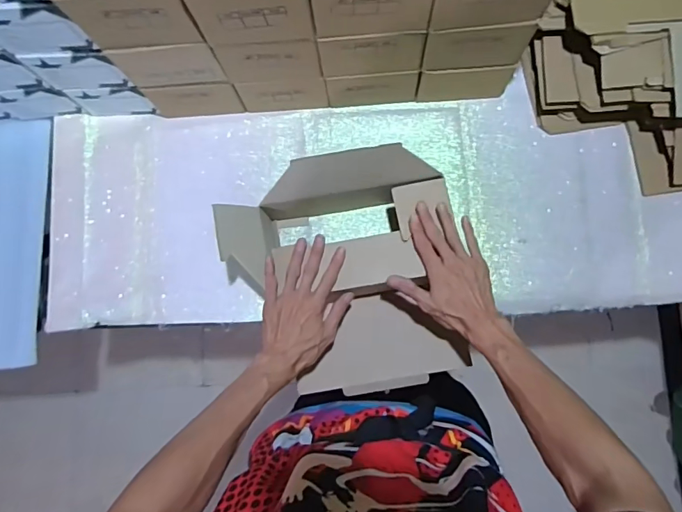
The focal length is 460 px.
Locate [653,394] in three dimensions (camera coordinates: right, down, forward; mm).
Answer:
(958, 426, 1407)

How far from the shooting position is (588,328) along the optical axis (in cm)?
146.5

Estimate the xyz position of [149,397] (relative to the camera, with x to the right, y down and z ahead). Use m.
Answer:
(-0.646, 0.478, 1.566)

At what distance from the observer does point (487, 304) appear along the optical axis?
23.95 inches

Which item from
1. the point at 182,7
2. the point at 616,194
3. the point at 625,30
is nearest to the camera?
the point at 182,7

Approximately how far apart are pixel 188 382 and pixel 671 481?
1524 millimetres

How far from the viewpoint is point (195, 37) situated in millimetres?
584

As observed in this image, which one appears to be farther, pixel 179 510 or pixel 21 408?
pixel 21 408

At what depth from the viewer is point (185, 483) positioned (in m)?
0.433

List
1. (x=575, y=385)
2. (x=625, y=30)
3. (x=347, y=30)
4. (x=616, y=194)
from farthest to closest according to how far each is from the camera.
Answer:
(x=575, y=385) → (x=616, y=194) → (x=625, y=30) → (x=347, y=30)

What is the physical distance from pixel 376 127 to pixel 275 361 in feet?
1.384

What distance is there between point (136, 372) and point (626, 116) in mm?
1521

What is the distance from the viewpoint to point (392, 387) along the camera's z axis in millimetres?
704

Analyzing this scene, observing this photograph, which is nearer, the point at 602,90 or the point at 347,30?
the point at 347,30

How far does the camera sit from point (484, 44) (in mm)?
638

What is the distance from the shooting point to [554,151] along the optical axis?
30.04 inches

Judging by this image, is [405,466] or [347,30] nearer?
[405,466]

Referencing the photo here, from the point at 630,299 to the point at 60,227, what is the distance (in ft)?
3.091

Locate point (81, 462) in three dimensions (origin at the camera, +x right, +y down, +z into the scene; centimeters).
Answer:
(-88.6, 70.7, 158.2)

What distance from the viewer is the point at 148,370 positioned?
60.86 inches

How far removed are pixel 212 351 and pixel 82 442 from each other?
1.845 ft

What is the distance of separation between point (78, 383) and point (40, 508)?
1.431 feet

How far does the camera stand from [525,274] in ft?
2.428
